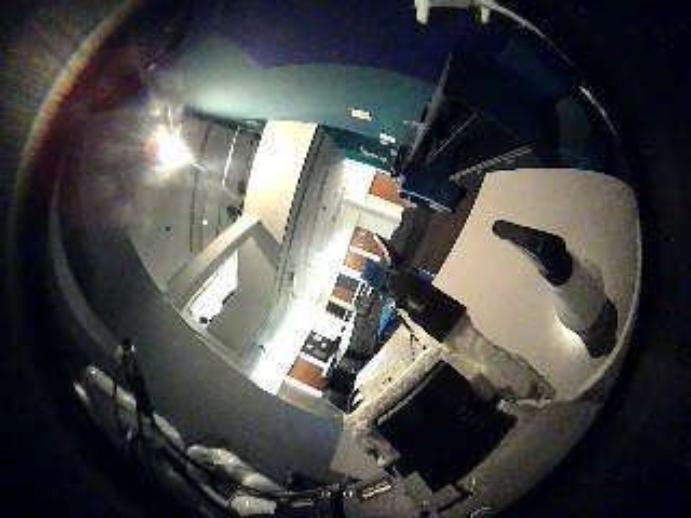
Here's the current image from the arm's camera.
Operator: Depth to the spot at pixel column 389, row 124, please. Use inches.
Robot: Looks like 78.2in.
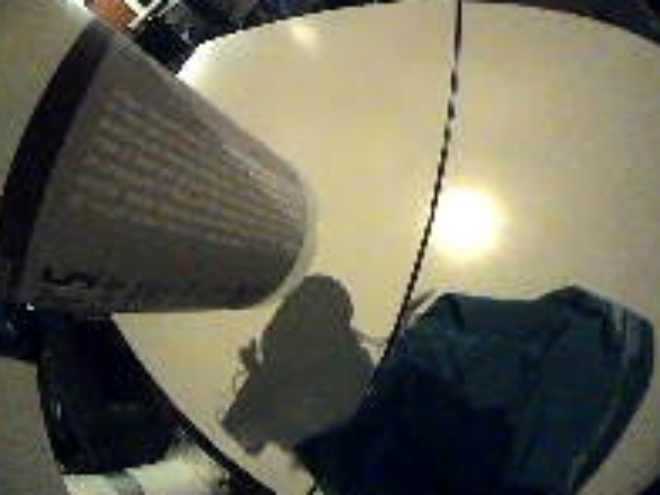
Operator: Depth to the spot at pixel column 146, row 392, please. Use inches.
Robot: Looks like 35.7in.
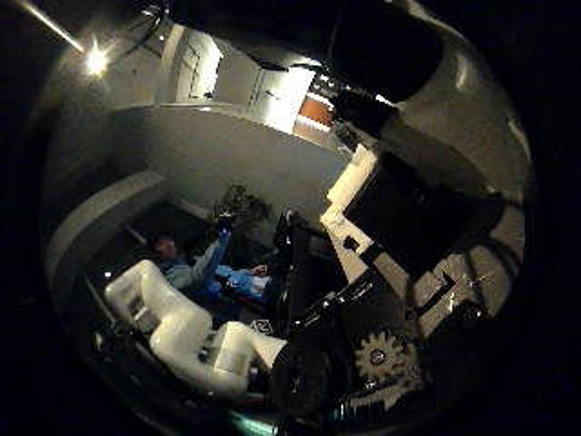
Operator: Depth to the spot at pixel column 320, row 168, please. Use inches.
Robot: Looks like 68.6in.
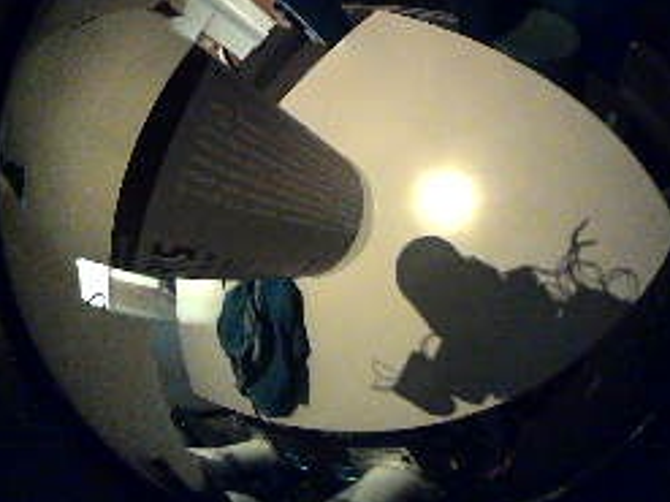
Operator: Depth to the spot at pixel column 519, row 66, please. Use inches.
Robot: Looks like 5.1in.
